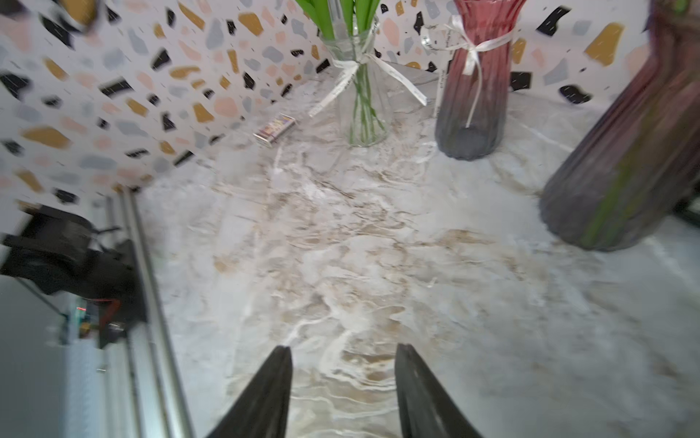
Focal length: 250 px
From the lens, the point at (236,303) is about 13.9 in away.
From the lens, the point at (241,60) is about 25.7 in away.
The depth at the point at (147,390) is 12.3 in.
Measured from the camera, the point at (587,305) is 10.0 in away.
